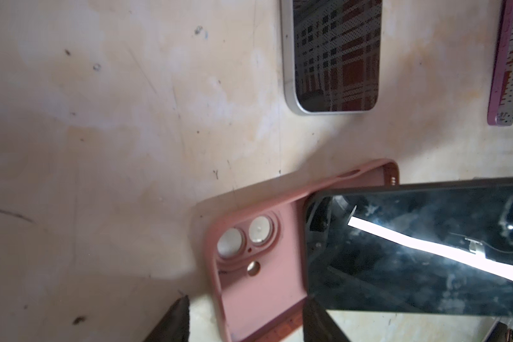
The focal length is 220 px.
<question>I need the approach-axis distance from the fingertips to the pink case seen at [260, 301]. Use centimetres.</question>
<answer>2.0</answer>
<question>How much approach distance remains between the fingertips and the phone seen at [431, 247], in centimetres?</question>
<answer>2.4</answer>
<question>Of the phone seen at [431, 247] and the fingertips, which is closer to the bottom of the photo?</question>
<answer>the fingertips</answer>
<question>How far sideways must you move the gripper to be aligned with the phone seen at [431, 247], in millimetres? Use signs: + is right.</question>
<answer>+96</answer>
